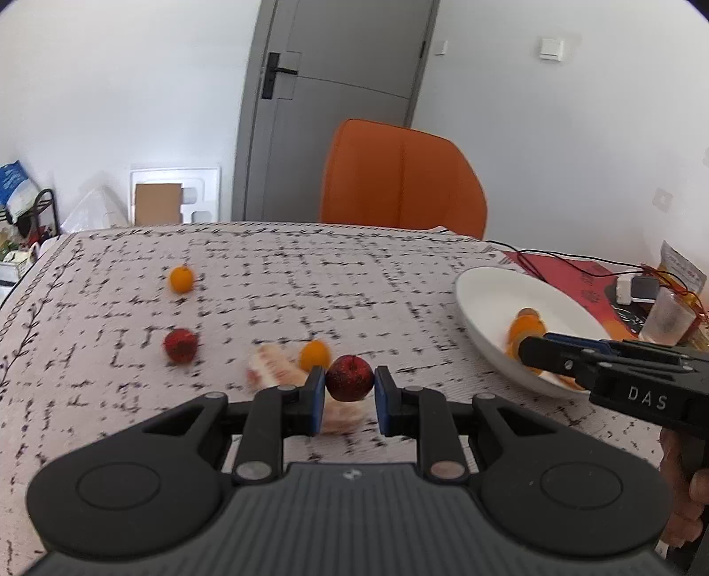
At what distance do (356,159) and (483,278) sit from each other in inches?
17.11

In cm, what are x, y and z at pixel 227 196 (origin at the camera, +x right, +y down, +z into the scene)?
(-62.1, -49.6, 151.2)

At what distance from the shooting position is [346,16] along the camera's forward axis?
1163 mm

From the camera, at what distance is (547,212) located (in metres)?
0.914

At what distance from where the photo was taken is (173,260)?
319mm

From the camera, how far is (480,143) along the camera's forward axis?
116.7 centimetres

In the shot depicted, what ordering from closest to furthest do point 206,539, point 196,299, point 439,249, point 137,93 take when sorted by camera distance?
point 206,539 → point 196,299 → point 439,249 → point 137,93

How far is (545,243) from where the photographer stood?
0.936m

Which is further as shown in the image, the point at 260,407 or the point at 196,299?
the point at 196,299

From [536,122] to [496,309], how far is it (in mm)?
943

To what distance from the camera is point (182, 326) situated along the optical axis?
0.240 metres

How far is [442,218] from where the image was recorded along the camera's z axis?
0.838 metres

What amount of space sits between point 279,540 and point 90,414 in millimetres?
192

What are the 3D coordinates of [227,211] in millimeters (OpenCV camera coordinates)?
(-629, -429, 1547)

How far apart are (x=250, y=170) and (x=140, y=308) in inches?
55.52

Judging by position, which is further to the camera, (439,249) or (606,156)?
(606,156)

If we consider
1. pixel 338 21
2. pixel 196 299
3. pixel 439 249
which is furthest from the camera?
pixel 338 21

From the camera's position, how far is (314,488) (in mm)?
54

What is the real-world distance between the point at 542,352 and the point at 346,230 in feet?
1.171

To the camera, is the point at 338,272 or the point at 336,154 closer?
the point at 338,272

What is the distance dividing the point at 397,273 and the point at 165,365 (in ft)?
0.883

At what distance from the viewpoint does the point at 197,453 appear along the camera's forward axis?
0.200ft

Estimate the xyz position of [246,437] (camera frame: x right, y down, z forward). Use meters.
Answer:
(-0.025, 0.034, 0.071)
